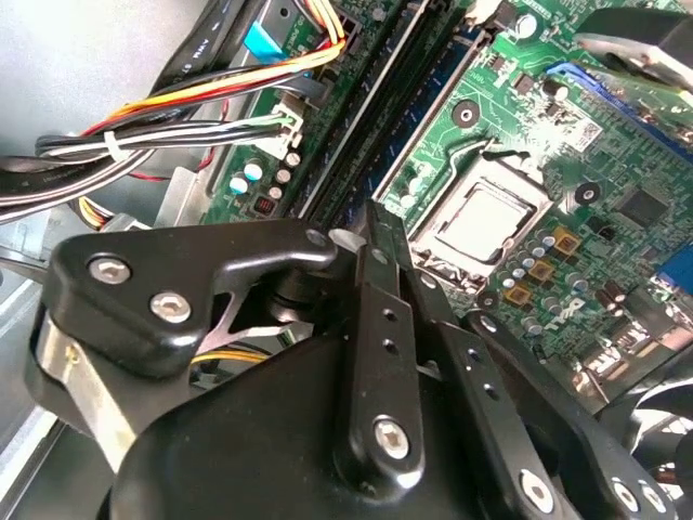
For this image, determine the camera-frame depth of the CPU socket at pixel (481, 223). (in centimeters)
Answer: The CPU socket at pixel (481, 223) sits about 20.6 centimeters away.
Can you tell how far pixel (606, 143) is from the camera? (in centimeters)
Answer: Roughly 19.1 centimeters from the viewpoint.
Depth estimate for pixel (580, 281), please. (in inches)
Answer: 8.8 inches.
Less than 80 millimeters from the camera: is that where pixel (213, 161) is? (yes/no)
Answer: No.
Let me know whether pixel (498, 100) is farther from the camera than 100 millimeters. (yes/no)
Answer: Yes.
